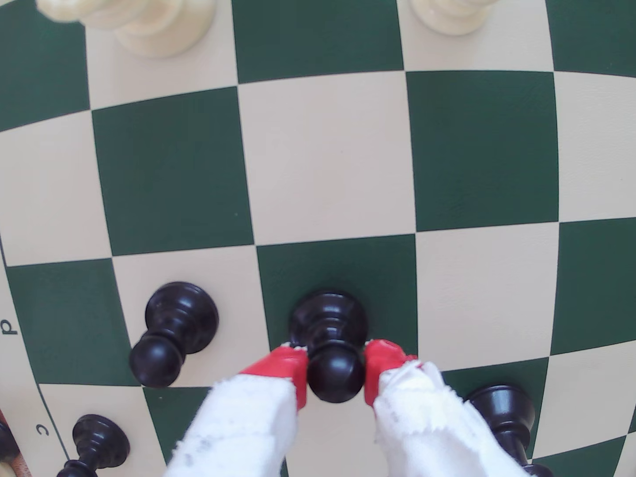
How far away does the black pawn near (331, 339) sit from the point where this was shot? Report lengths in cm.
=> 11.3 cm.
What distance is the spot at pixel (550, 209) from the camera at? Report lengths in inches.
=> 4.8 in.
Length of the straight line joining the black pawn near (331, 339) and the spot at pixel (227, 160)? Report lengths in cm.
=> 4.6 cm.
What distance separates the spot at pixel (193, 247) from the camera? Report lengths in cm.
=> 12.8 cm.
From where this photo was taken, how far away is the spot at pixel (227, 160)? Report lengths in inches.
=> 4.8 in.
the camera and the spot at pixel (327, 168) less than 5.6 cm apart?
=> No.
